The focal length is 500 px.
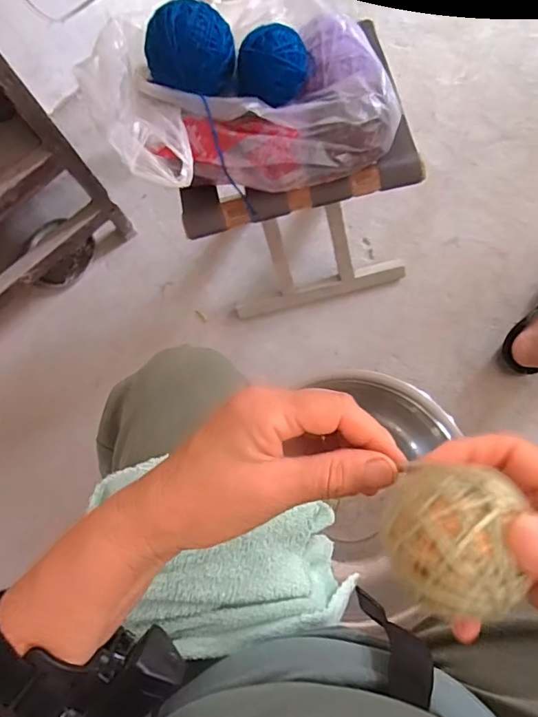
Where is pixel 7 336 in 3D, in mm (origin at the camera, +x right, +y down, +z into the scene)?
(-480, -40, 910)

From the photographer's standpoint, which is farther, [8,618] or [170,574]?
[170,574]

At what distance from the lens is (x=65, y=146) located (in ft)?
2.33

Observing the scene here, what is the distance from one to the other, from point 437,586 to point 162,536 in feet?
0.40

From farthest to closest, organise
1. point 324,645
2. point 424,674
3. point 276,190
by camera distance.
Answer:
point 276,190 > point 324,645 > point 424,674

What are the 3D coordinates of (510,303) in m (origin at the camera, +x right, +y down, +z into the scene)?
(0.403, -0.091, 0.828)

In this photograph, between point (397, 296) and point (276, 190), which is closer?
point (276, 190)

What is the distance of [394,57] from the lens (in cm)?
102.0

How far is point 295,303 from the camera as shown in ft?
2.80

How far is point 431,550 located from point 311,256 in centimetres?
78.4

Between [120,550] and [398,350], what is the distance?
67.2cm

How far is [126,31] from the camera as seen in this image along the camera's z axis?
564mm

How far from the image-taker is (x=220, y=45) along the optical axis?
52.6 centimetres

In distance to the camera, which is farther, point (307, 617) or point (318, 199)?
point (318, 199)

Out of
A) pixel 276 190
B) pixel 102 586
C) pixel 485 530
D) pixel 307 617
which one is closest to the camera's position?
pixel 485 530

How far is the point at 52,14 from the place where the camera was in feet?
3.04

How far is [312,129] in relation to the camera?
542 millimetres

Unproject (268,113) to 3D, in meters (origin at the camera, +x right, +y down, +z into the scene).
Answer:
(0.000, -0.265, 0.539)

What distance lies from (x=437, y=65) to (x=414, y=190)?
1.050 feet

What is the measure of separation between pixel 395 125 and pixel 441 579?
20.53 inches

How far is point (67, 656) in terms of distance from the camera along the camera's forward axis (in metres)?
0.23

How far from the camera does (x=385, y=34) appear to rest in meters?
1.04

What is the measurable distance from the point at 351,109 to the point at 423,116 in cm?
54.5
